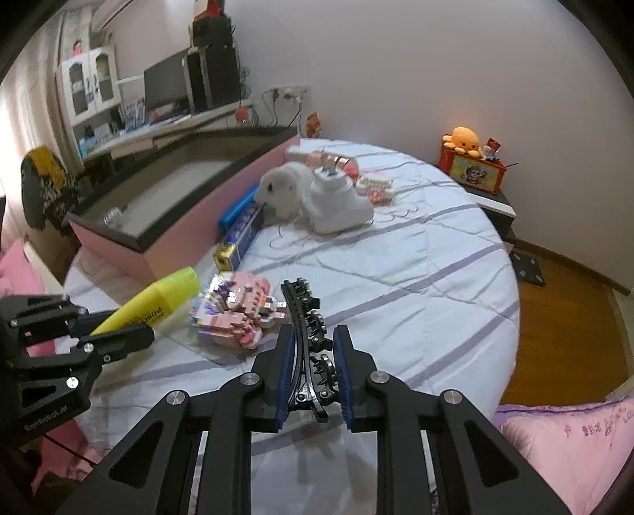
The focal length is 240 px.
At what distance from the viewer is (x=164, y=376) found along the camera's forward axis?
4.90 inches

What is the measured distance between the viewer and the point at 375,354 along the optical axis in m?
0.134

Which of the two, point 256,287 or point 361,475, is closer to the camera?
point 361,475

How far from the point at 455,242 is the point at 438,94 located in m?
1.162

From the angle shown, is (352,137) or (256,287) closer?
(256,287)

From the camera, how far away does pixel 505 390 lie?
0.109 m

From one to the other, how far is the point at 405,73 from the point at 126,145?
61.17 inches

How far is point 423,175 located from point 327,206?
194 millimetres

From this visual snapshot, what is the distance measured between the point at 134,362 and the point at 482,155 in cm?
131.3

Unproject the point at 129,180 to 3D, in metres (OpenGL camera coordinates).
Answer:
(-0.289, 0.144, -0.289)

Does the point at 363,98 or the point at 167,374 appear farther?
the point at 363,98

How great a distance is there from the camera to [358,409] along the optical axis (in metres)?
0.070

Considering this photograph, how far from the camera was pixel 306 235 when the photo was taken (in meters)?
0.217

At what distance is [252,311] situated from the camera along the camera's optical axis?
0.141 m

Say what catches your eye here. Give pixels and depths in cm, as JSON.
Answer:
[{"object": "black hair clip", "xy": [307, 336], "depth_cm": 12.2}, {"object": "pink block toy", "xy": [237, 313], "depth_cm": 14.0}]

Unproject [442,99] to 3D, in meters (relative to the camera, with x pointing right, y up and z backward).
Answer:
(0.641, 0.847, -0.852)

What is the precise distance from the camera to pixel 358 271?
18.1 cm

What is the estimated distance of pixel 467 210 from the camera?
0.788 ft
